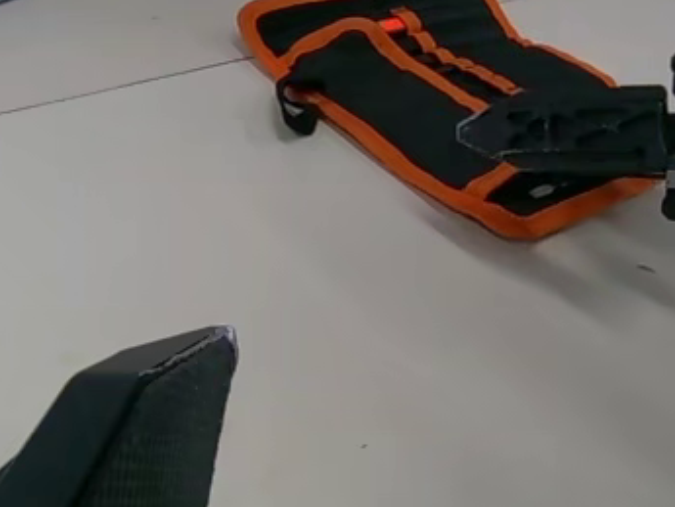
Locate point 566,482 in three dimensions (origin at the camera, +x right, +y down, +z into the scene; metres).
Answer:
(0.064, 0.064, 0.208)

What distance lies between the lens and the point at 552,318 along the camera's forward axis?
26.2 cm

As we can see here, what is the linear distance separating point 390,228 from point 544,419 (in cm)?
10.0

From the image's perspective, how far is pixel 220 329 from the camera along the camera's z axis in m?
0.101

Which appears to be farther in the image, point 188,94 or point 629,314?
point 188,94

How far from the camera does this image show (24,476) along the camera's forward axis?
66 millimetres

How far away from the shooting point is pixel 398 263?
0.916 ft

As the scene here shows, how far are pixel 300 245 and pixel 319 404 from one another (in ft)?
0.241

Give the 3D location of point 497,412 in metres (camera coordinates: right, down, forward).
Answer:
(0.048, 0.047, 0.226)

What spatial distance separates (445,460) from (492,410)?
0.025 metres

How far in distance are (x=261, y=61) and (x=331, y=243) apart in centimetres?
14.4

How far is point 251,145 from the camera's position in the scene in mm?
332

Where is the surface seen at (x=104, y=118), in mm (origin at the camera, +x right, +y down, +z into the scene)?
(-97, -57, 341)

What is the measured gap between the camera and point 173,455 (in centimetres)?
8.2

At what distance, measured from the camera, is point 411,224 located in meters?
0.298

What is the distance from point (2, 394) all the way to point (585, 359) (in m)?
0.175

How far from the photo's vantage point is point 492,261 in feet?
0.930

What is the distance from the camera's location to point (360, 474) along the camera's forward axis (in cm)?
20.6

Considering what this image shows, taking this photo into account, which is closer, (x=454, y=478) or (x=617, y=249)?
(x=454, y=478)

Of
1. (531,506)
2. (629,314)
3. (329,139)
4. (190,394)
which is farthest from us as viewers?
(329,139)

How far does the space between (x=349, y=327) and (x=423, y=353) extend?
0.083 feet

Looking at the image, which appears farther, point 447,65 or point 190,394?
point 447,65

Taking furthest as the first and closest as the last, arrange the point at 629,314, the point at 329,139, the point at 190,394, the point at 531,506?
the point at 329,139 → the point at 629,314 → the point at 531,506 → the point at 190,394
